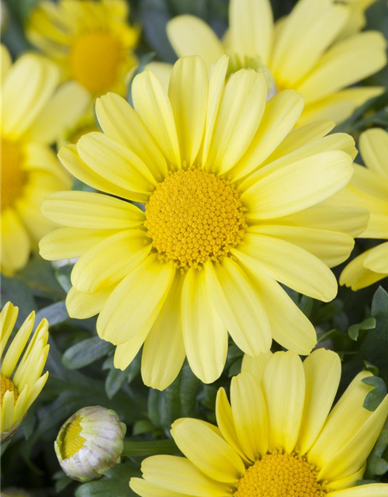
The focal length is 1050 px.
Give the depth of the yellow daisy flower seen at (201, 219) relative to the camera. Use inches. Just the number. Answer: 6.8
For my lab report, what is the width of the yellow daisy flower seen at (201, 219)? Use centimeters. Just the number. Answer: 5.2
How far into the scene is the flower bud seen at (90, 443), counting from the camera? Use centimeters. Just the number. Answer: 16.6
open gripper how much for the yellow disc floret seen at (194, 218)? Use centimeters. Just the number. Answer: 1.6
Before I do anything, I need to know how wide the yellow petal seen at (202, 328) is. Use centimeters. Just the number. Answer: 0.6
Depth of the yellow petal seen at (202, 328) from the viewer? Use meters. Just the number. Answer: 0.165
